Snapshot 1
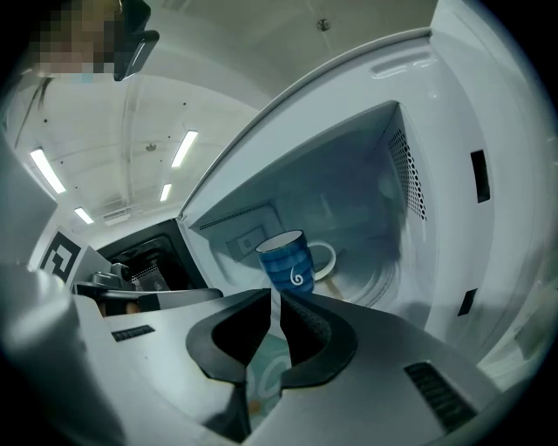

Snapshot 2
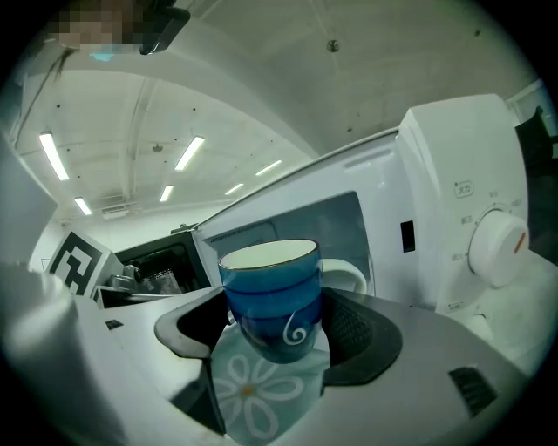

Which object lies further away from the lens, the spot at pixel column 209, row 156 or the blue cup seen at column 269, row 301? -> The spot at pixel column 209, row 156
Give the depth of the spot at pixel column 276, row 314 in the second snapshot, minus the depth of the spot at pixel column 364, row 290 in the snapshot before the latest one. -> -72 mm
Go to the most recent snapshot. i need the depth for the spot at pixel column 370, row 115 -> 2644 mm
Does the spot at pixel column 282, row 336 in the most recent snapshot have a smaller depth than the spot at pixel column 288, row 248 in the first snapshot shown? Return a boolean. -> True
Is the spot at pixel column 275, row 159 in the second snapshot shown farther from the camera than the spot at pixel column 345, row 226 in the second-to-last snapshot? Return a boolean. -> True
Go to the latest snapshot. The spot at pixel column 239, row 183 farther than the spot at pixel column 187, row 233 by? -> 5257 mm
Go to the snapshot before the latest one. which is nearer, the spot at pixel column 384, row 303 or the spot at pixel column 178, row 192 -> The spot at pixel column 384, row 303
